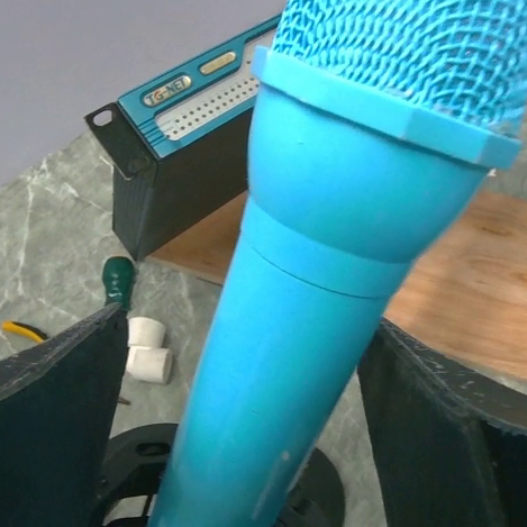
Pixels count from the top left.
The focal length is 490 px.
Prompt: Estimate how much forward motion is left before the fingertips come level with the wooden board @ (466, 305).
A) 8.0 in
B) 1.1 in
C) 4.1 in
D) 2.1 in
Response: A

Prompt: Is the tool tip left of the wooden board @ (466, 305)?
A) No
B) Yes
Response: B

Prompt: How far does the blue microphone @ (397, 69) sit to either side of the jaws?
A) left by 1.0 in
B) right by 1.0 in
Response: B

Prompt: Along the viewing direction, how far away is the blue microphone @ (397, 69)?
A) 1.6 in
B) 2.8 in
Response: B

